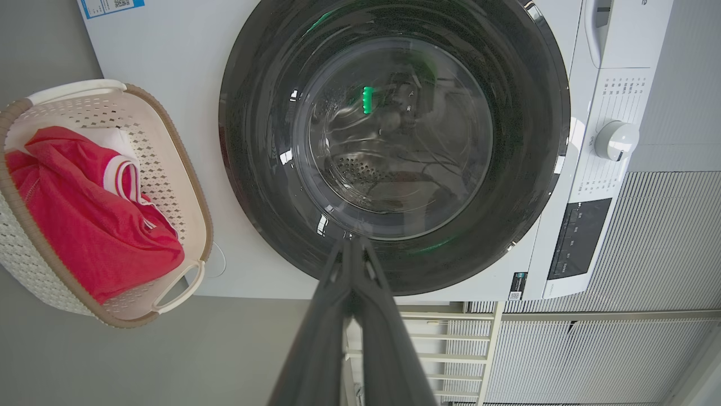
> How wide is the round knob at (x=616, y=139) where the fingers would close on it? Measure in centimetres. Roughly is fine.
Somewhere near 5 cm.
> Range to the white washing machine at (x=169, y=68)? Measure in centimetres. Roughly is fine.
The white washing machine at (x=169, y=68) sits about 38 cm away.
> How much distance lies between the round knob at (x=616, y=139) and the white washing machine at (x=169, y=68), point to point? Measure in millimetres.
Roughly 612 mm.
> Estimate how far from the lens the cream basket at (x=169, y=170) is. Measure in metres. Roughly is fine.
0.42 m or so.
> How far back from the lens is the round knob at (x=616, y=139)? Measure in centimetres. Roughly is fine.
Roughly 34 cm.
